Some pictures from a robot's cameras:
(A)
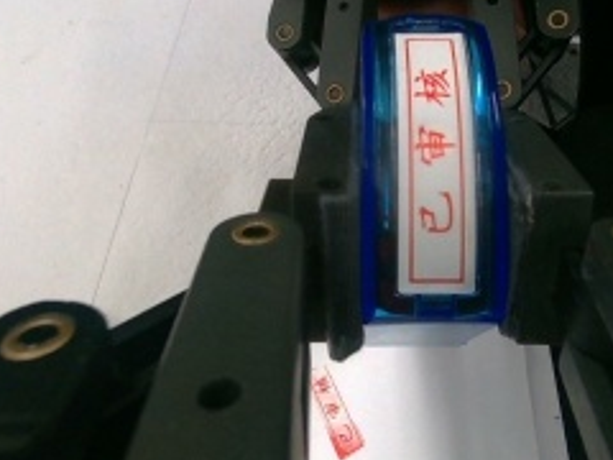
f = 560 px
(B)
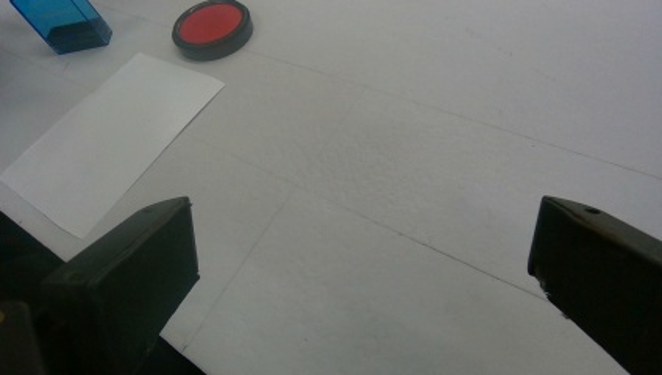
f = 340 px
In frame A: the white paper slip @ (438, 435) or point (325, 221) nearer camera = point (325, 221)
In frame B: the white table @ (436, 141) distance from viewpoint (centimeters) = 21
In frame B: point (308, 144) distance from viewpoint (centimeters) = 22
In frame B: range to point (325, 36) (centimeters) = 28
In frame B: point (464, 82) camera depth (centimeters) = 23
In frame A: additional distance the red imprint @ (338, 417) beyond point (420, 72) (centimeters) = 12
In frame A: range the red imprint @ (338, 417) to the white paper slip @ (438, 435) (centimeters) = 4
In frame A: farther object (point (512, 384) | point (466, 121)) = point (512, 384)
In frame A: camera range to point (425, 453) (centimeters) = 21
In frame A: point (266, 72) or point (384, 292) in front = point (384, 292)
